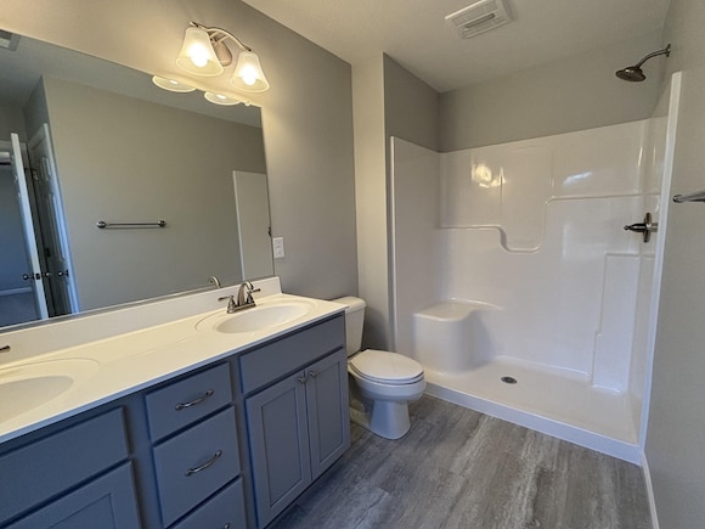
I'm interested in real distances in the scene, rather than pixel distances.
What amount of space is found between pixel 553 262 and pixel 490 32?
156cm

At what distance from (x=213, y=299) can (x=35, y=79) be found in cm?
100

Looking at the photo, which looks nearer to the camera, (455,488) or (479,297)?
(455,488)

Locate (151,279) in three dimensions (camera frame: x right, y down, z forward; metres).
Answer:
(-0.84, 0.06, 1.38)

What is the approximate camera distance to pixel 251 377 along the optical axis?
118 centimetres

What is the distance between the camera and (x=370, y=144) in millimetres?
2189

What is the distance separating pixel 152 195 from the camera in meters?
1.37

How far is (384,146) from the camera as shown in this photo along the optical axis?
83.6 inches

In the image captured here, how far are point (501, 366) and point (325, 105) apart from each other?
2.31 meters

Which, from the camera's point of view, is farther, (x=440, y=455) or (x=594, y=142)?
(x=594, y=142)

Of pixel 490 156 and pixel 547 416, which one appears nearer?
pixel 547 416

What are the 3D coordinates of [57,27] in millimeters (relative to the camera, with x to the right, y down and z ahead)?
(-1001, -807, 1128)

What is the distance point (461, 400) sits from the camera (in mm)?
2183

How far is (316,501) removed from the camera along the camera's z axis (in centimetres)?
149

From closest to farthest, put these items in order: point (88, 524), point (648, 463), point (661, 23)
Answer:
point (88, 524) < point (648, 463) < point (661, 23)

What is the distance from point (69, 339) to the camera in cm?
117

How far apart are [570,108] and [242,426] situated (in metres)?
2.71

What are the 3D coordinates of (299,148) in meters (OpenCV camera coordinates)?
(-0.31, -0.68, 1.92)

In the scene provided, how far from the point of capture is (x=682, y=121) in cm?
125

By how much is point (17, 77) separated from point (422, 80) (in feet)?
7.45

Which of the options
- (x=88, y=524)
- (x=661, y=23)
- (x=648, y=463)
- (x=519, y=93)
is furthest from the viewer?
(x=519, y=93)

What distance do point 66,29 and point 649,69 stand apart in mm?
2905

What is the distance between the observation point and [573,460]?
166cm
